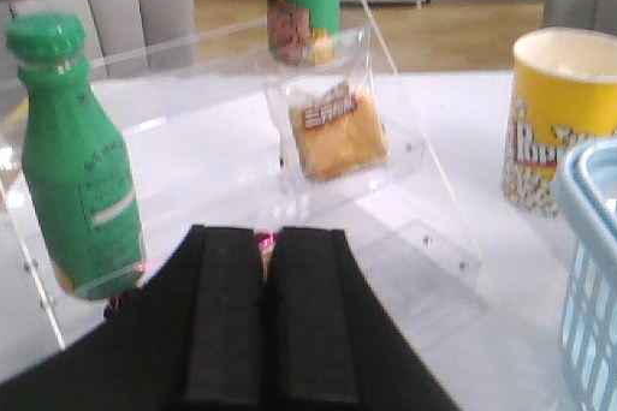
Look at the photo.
How far is it from the popcorn cup seen at (575, 77) over to the green bottle seen at (76, 165), in cm? Round it.
Answer: 43
So how long's the green bottle seen at (76, 165), in cm? Round it.
Answer: 19
What distance is the popcorn cup seen at (575, 77) from the camera at, in cm? Round it.
Answer: 53
How far away from the viewer does the green bottle seen at (76, 165) sit, in cm? Round it.
Answer: 36
